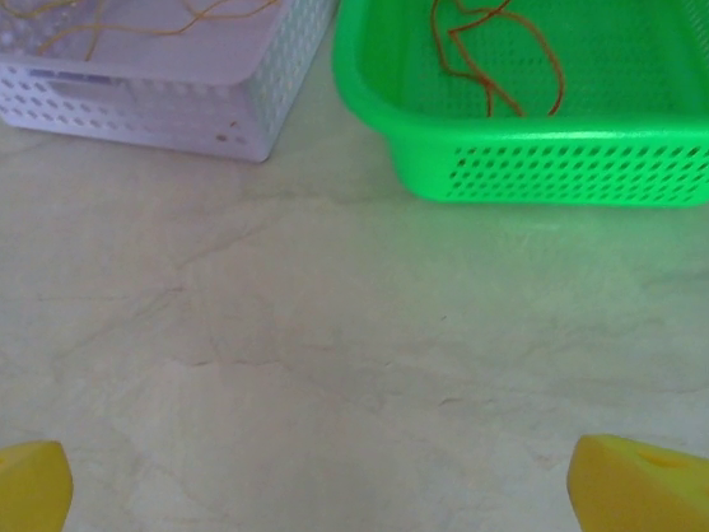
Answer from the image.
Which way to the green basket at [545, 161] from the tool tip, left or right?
For the green basket at [545, 161], it's right.
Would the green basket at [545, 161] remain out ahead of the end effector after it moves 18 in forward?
nope
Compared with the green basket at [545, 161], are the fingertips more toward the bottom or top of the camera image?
The fingertips are closer to the bottom edge than the green basket at [545, 161].
